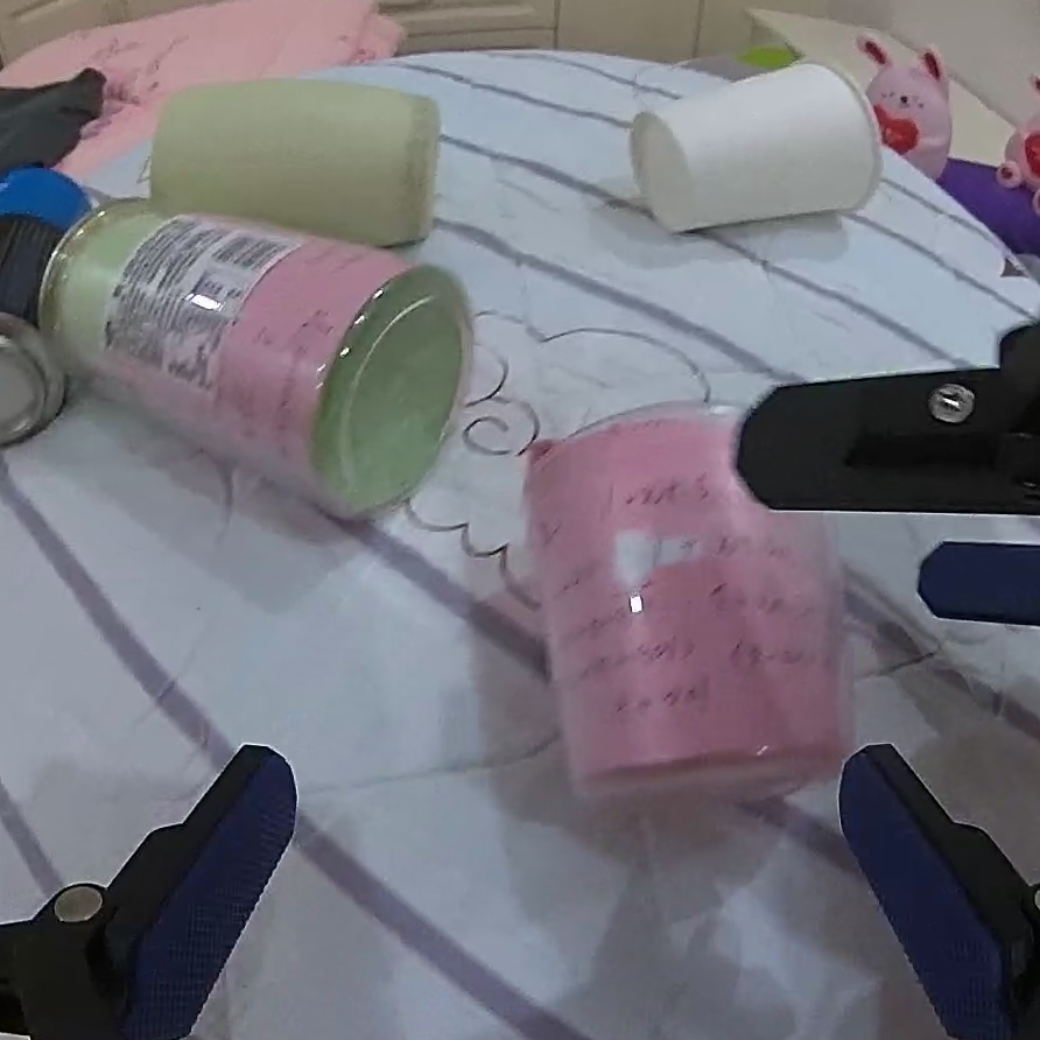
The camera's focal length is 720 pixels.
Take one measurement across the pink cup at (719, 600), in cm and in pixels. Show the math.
Actual size ≈ 5.7 cm
Edges: (545, 628), (838, 581)
Size in pixels = √((838 − 545)² + (628 − 581)²) = 297 px
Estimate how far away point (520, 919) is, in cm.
13.7
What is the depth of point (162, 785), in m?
0.146
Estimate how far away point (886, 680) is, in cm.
16.9
